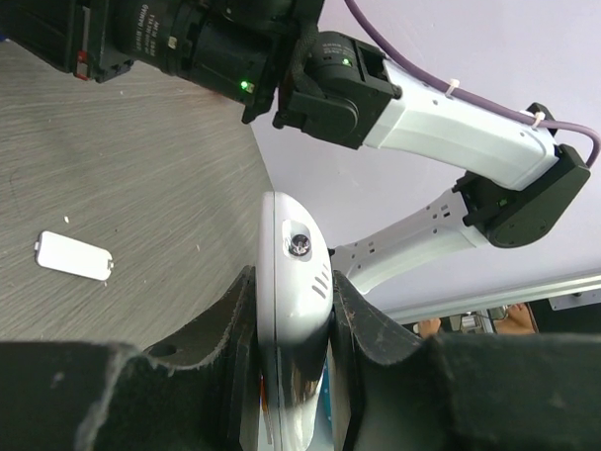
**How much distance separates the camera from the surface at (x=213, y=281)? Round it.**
The surface at (x=213, y=281) sits about 50 cm away.

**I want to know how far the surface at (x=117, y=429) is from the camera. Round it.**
Around 4 cm.

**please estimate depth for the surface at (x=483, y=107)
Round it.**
It's 33 cm away.

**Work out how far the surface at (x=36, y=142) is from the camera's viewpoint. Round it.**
I'd estimate 30 cm.

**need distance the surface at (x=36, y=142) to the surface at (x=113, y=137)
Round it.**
My estimate is 9 cm.

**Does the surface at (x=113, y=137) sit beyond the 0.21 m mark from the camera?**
Yep

